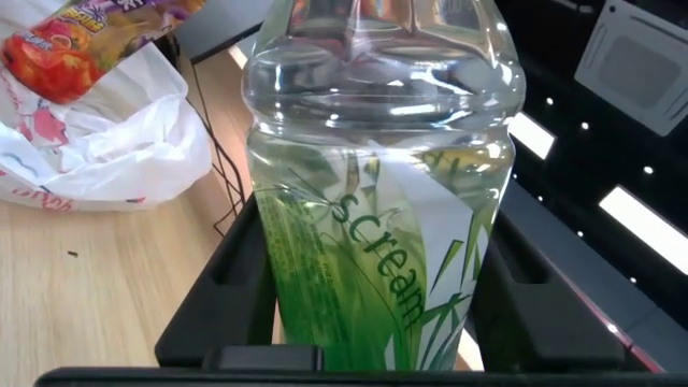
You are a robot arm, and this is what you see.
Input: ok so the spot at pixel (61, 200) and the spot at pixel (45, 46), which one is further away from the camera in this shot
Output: The spot at pixel (45, 46).
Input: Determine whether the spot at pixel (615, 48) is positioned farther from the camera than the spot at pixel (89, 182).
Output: Yes.
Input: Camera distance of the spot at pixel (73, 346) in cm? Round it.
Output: 19 centimeters.
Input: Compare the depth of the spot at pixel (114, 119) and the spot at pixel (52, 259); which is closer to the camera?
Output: The spot at pixel (52, 259).
